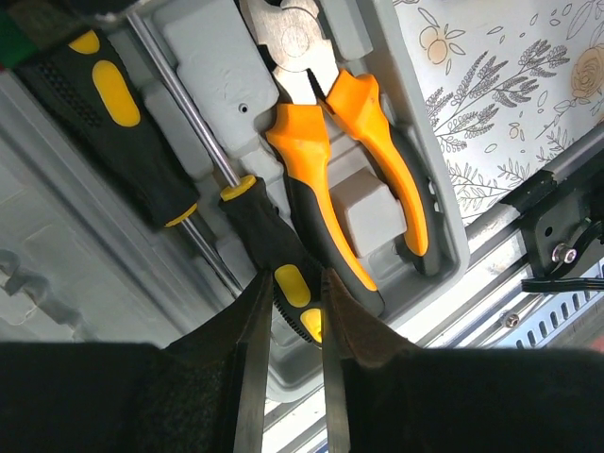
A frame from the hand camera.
Please tell me the depth of pixel (204, 359) as seen from the camera. Give it in mm. Answer: Maybe 66 mm.
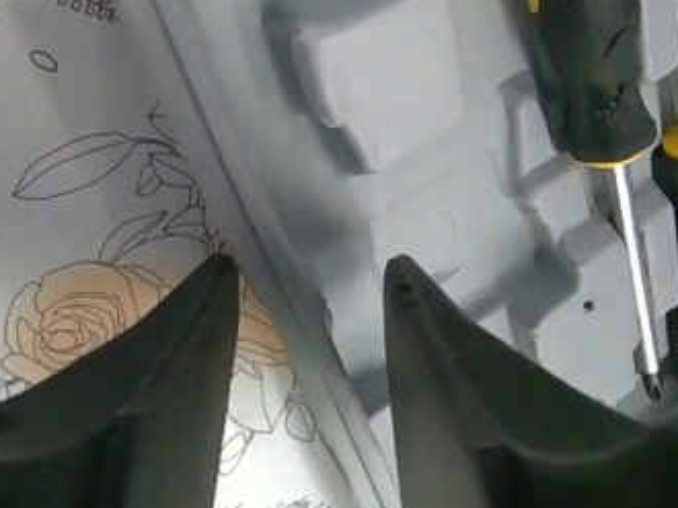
Please tell me the depth of pixel (280, 182) as seen from the camera. Give it in mm. Answer: Maybe 148 mm.
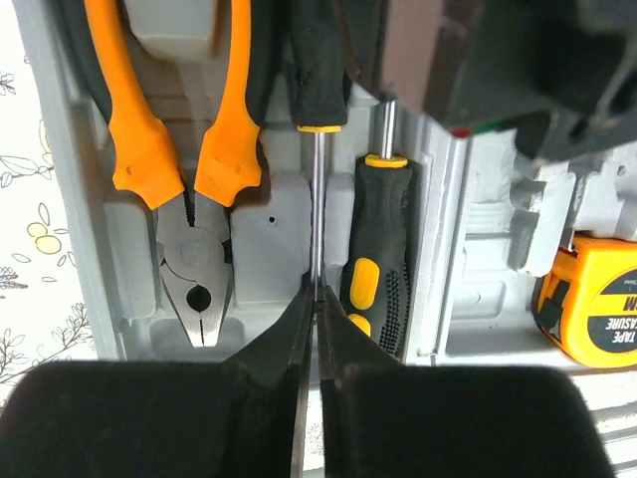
Please tell me the depth of pixel (440, 368) as seen from the camera. Give it in mm. Answer: Maybe 34 mm.
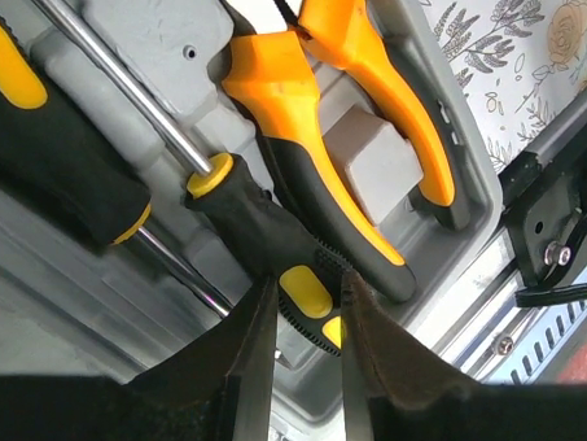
Please tell me the depth of pixel (240, 265) as seen from the camera. Give it in mm. Answer: Maybe 144 mm.
